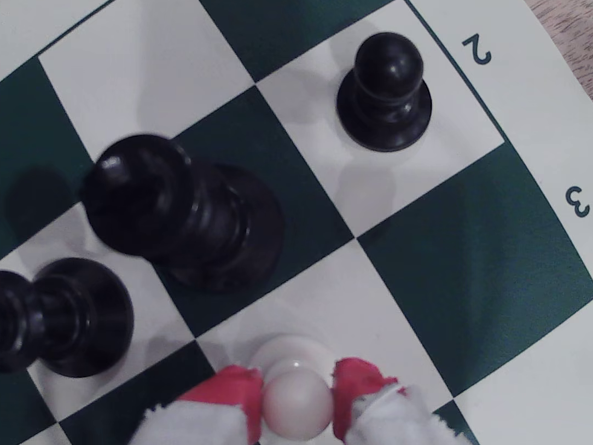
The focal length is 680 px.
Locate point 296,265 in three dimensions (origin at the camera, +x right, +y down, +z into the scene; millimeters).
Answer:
(0, 8, 131)

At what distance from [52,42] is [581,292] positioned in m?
0.13

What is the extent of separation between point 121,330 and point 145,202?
0.187 feet

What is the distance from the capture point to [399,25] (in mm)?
133

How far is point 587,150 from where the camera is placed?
0.418 ft

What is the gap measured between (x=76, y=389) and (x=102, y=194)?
0.235ft

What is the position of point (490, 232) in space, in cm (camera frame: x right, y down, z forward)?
(3.8, 0.2, 12.8)

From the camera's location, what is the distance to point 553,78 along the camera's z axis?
0.13 metres

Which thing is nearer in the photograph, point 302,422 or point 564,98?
point 302,422

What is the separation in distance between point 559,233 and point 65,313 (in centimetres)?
9.6

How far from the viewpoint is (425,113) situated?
0.413ft

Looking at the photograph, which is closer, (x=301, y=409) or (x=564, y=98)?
(x=301, y=409)

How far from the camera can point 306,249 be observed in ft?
0.43

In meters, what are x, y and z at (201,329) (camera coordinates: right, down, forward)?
(-0.019, 0.021, 0.131)

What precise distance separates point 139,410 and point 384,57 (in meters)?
0.08

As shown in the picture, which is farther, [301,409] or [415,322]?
[415,322]

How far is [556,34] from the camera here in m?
0.13

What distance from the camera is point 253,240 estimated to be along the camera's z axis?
4.76 inches

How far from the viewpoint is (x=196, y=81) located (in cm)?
13.6

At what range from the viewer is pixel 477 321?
0.415 feet
